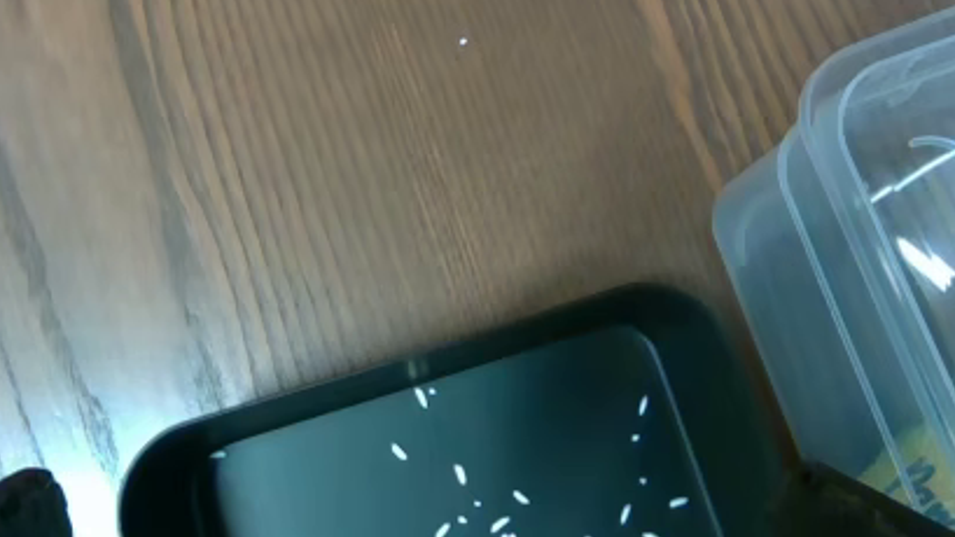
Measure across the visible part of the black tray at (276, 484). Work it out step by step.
Physical size ≈ 20.4 cm
Edges: (129, 476), (780, 470)
Size in pixels = √((780 − 129)² + (476 − 470)²) = 651 px
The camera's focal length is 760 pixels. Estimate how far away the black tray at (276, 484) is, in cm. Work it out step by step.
Depth = focal length × physical size ÷ size in pixels = 760 × 20.4 ÷ 651 = 23.8 cm
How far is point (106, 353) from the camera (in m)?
0.268
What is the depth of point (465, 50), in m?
0.288
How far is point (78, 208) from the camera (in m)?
0.277
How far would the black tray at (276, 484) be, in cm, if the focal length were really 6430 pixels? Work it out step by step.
Depth = focal length × physical size ÷ size in pixels = 6430 × 20.4 ÷ 651 = 201.5 cm
